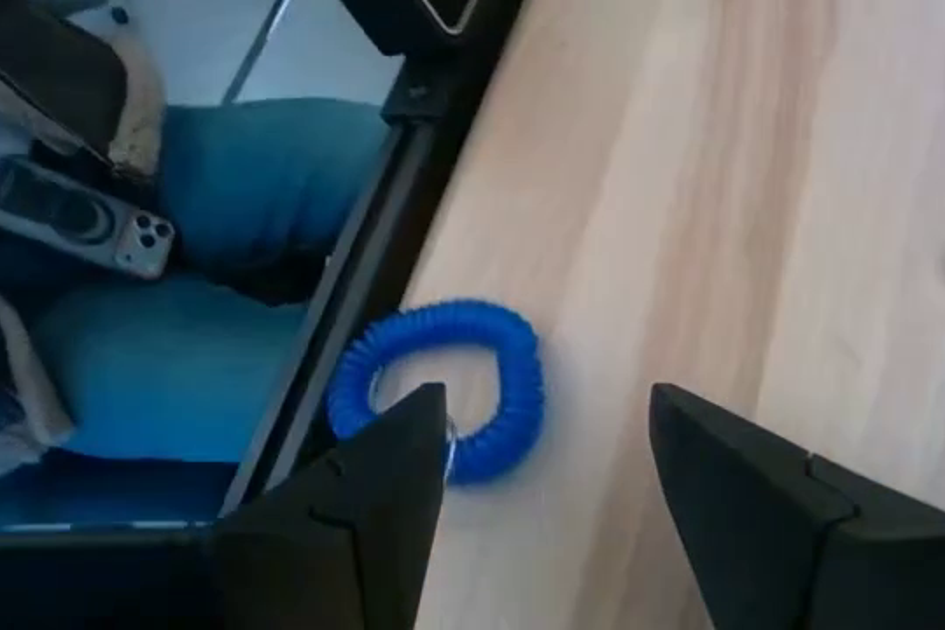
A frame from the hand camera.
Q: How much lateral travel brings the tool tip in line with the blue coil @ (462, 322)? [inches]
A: left 0.8 in
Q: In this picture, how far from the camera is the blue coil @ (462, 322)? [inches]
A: 5.5 in
